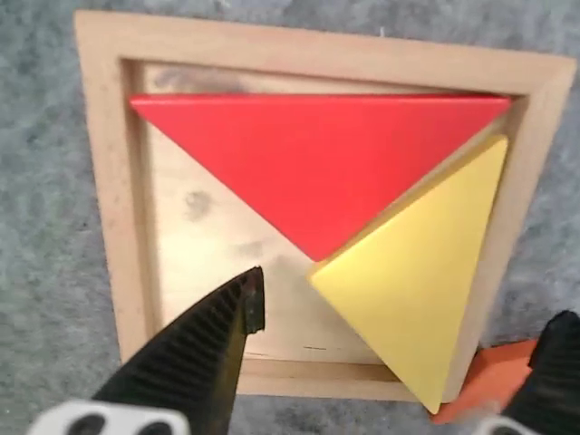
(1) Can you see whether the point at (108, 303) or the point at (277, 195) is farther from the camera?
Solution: The point at (108, 303).
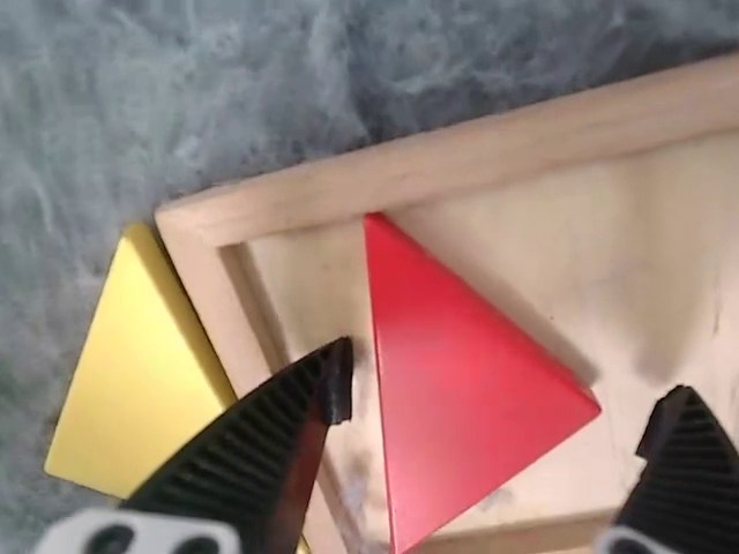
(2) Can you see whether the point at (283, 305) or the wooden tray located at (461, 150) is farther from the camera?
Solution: The point at (283, 305).
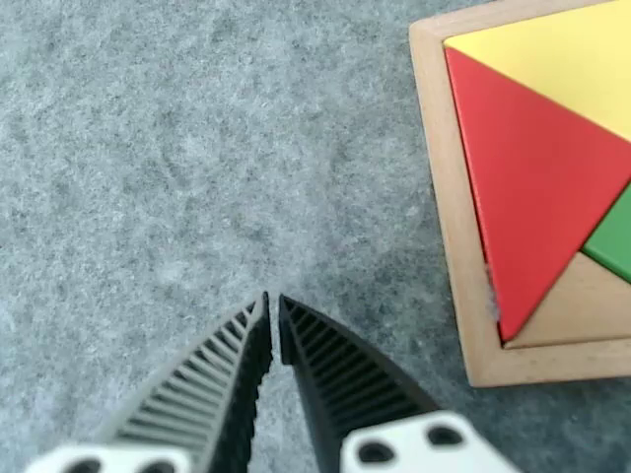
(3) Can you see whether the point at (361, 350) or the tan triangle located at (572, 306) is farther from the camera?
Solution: The tan triangle located at (572, 306).
